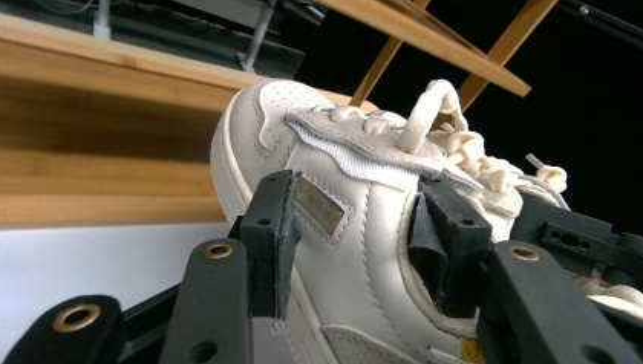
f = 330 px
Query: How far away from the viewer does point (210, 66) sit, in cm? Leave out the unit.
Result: 45.5
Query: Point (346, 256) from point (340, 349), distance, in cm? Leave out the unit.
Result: 2.3
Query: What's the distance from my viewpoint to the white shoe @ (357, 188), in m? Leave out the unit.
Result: 0.093
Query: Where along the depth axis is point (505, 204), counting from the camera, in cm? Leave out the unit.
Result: 12.3
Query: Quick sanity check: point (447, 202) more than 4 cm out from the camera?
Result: yes
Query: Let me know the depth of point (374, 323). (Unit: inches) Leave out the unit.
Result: 3.2
